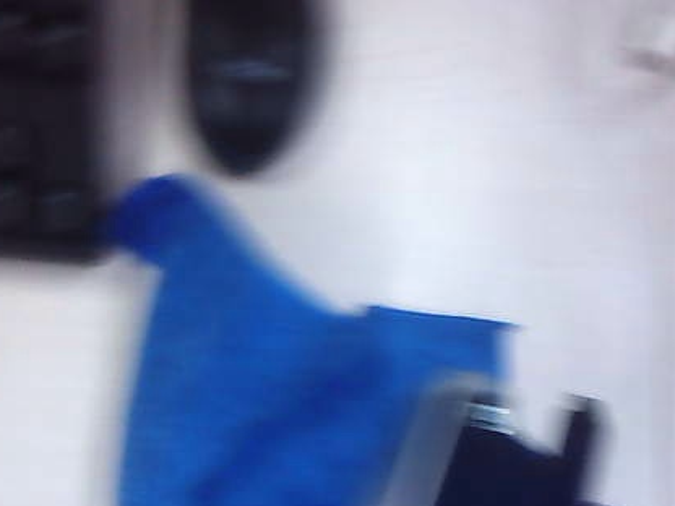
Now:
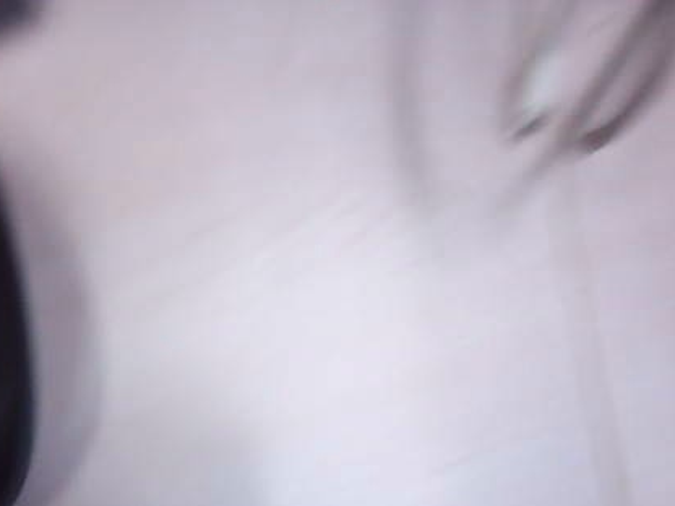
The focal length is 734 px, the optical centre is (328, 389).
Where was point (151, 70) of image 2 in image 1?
out of view
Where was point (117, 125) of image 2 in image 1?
out of view
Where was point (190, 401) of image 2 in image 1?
[368, 154]
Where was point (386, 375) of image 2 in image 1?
[493, 187]
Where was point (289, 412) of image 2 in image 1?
[426, 186]
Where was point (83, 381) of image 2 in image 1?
[310, 116]
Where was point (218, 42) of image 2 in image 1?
out of view
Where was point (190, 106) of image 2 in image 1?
out of view
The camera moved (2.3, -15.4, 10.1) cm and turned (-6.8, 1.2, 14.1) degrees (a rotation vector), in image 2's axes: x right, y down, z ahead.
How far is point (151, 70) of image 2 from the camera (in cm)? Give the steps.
In image 1: out of view, so can't triangulate
Depth by eye ≈ 22.7 cm
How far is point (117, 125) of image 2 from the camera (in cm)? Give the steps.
In image 1: out of view, so can't triangulate
Depth by eye ≈ 22.3 cm
